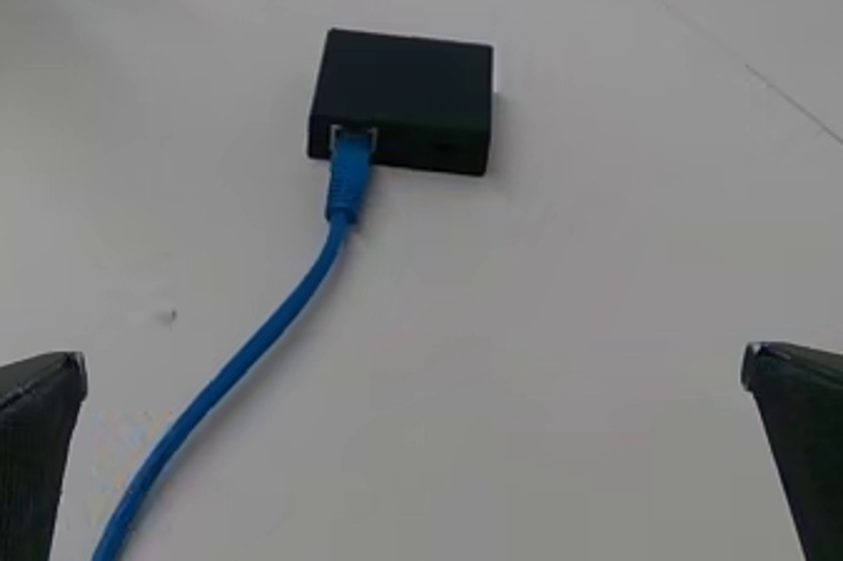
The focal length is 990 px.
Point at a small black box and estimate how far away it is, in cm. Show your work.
Location: (417, 93)
Edges: (315, 92), (489, 111)
Size in the image = sqrt((489 - 315)^2 + (111 - 92)^2) = 175 px
Physical size ≈ 5.1 cm
Depth = focal length * physical size / size in the image = 990 * 5.1 / 175 = 28.9 cm
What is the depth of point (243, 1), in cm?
34.6
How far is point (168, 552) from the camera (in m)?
0.20
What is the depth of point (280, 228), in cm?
27.5
